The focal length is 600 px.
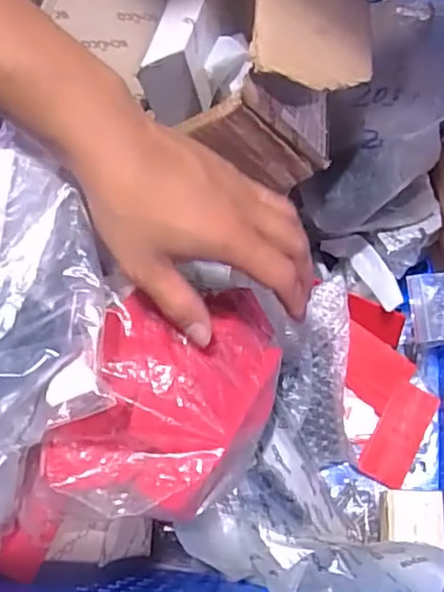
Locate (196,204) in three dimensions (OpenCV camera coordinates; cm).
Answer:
(-1.3, -5.3, 36.2)

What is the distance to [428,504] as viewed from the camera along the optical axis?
19.91 inches

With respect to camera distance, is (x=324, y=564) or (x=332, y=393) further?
(x=332, y=393)

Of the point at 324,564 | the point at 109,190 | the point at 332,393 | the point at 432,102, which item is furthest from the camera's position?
the point at 332,393

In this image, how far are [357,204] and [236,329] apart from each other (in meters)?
0.178

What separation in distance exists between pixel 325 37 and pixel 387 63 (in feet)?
0.376

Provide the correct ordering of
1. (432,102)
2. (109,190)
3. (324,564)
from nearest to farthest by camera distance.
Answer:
(109,190) → (324,564) → (432,102)

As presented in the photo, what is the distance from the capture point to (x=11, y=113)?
352 mm

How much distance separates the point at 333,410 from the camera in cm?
54.1

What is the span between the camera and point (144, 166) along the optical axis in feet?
1.170

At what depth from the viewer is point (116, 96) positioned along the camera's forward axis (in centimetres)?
36.3

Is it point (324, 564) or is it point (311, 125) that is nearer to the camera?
point (324, 564)

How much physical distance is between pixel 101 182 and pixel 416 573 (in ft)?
1.220

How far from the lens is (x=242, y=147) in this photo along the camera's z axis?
45.4 centimetres

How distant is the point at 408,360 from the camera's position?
23.35 inches

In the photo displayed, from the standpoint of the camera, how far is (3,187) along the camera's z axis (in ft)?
1.236

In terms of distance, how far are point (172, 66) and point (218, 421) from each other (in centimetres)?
25.7

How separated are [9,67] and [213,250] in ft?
0.468

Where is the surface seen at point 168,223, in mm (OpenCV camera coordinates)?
(-29, -41, 356)

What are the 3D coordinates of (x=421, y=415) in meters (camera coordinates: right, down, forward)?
(0.201, 0.120, 0.577)

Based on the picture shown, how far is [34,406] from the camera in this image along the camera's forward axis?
38.6cm

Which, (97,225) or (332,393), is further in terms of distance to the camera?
(332,393)

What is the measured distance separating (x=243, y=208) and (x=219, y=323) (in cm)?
9.8
